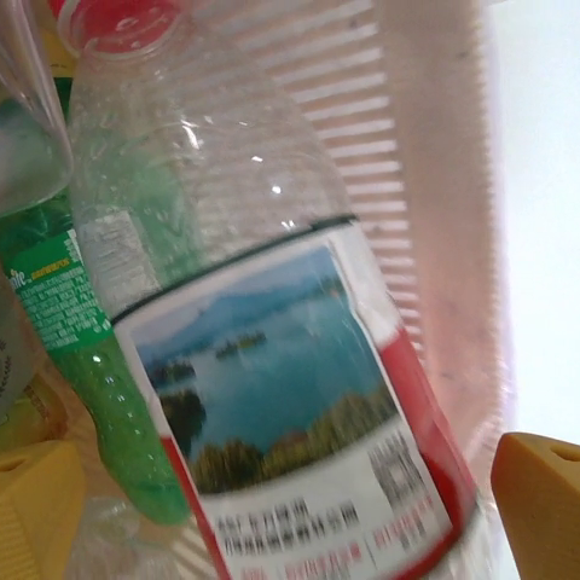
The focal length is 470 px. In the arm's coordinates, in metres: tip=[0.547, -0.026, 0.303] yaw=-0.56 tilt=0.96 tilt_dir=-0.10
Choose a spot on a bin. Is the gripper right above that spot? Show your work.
Bin: at (429, 145)
Spot straight below the gripper: (90, 389)
Gap right in the picture ≈ 0.037 m
Gap up in the picture ≈ 0.066 m
Picture right, in the arm's axes = (cos(yaw), sin(yaw)) = (cos(-0.56), sin(-0.56)) = (0.847, -0.531)
Picture up, in the arm's axes = (-sin(yaw), cos(yaw)) = (0.531, 0.847)
Move = gap right × picture right + gap up × picture up = 0.037 × (0.847, -0.531) + 0.066 × (0.531, 0.847) = (0.066, 0.036) m
New position = tip + move = (0.547, -0.026) + (0.066, 0.036) = (0.613, 0.010) m
Distance to move = √(0.066² + 0.036²) = 0.075 m
Lined up (within 0.02 m)? 0.075 ≥ 0.02, so no
